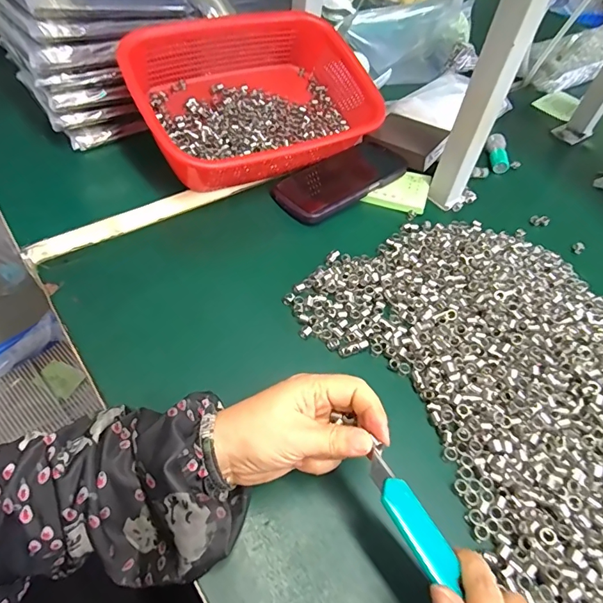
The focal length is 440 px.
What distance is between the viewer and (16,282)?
53.87 inches

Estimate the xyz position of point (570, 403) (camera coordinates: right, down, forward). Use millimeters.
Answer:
(223, 85, 369)

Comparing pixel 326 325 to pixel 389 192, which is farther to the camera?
pixel 389 192

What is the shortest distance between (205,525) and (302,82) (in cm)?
59.9

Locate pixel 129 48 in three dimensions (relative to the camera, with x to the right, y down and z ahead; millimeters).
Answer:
(-192, -282, 496)

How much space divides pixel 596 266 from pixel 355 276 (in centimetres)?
29.7

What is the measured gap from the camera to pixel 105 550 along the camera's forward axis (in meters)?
0.27

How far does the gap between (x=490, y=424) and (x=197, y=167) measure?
372mm

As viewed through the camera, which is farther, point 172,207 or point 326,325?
point 172,207

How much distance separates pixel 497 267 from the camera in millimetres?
461

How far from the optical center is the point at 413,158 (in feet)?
1.86

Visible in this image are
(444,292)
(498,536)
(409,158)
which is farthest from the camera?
(409,158)

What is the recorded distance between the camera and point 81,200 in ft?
1.96

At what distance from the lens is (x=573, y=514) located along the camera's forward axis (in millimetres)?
319

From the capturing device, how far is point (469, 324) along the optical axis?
0.42m

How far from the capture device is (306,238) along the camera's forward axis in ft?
1.65

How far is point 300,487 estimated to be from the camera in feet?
1.07

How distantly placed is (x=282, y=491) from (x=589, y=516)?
8.68 inches

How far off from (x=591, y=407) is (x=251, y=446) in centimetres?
28.3

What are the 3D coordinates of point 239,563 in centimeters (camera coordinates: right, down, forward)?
(-4.1, 17.2, 29.2)

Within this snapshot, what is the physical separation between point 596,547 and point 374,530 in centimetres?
15.1

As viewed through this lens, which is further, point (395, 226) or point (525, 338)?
point (395, 226)

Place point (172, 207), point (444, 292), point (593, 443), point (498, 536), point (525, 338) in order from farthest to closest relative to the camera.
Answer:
point (172, 207) > point (444, 292) > point (525, 338) > point (593, 443) > point (498, 536)
